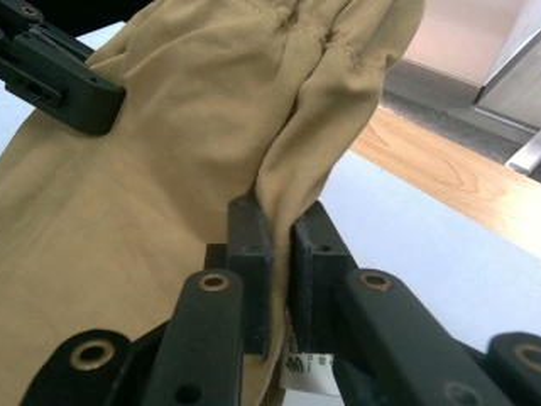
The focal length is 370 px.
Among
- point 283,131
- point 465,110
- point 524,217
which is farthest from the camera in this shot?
point 465,110

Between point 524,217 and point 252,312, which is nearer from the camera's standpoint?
point 252,312

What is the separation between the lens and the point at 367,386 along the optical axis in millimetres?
68

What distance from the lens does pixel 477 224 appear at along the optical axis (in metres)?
0.262

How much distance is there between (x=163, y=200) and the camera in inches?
4.68

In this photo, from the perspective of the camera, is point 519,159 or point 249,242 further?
point 519,159

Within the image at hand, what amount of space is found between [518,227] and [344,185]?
13.2 cm

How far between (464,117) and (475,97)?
12.0 centimetres

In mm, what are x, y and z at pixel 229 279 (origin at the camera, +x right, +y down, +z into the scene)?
(-8, 14, 68)

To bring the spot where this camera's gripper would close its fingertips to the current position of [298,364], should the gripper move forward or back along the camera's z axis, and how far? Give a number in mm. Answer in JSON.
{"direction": "back", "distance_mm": 23}

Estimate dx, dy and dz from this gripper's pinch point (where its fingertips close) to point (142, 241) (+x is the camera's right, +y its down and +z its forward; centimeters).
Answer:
(-4.0, 0.6, 0.4)

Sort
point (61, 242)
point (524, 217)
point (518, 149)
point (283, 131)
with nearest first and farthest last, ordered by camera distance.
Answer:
1. point (283, 131)
2. point (61, 242)
3. point (524, 217)
4. point (518, 149)

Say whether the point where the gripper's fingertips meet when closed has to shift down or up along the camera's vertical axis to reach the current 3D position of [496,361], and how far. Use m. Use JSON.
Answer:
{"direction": "down", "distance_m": 0.018}

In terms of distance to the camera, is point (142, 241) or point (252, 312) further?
point (142, 241)

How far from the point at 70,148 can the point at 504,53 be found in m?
1.706

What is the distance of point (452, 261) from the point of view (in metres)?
0.241

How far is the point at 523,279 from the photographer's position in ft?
0.771

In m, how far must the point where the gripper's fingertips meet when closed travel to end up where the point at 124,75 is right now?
0.073

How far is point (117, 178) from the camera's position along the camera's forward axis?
0.405 feet

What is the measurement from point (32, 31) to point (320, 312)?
0.512 feet

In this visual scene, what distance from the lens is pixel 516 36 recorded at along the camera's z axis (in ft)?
4.724

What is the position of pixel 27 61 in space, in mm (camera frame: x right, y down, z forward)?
(-88, -51, 125)

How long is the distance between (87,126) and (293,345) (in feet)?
0.324

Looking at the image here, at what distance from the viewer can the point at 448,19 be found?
139.9 centimetres

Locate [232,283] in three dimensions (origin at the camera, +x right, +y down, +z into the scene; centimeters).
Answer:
(-0.7, 1.5, 6.8)

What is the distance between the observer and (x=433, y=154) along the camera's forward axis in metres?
0.342

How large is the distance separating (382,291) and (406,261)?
183 millimetres
